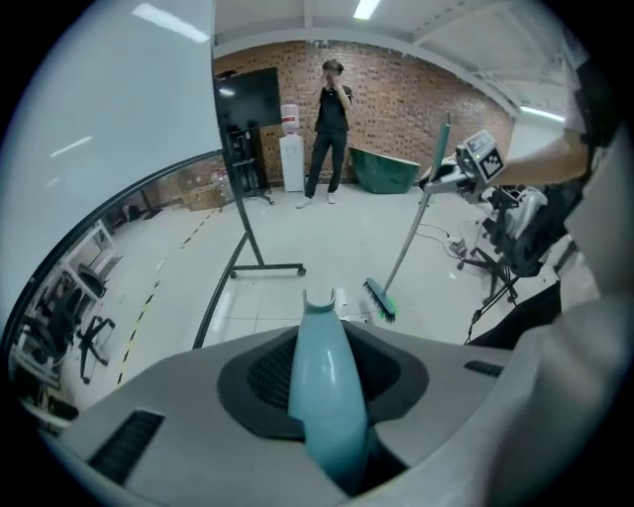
Say the depth of point (239, 205).
2.2 ft.
Guess how far point (361, 122) is from the lens.
6.1 ft.
Which one's nearer, point (273, 311) or point (271, 207)?
Point (273, 311).
what depth is point (390, 118) at
5.8 ft.
Determine whether point (326, 198) is positioned at a distance of less than 4 ft from the camera. Reply YES or NO.
NO.
Range to point (421, 127)?
6.0 ft.
